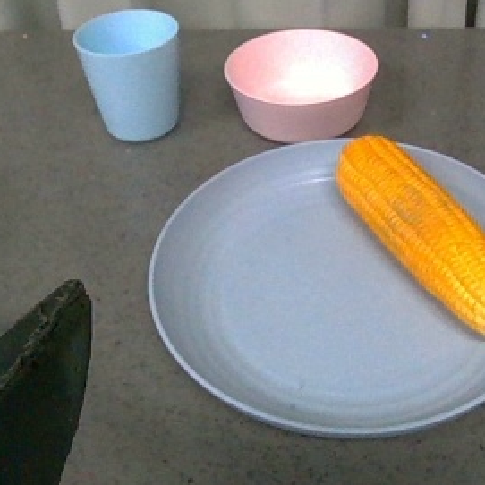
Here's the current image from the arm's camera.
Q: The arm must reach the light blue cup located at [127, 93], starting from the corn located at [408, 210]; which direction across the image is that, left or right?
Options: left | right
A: left
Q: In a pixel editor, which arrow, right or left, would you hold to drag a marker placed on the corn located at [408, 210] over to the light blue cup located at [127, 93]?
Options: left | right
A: left
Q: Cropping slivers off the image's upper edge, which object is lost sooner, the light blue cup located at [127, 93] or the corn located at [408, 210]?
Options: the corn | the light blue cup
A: the light blue cup
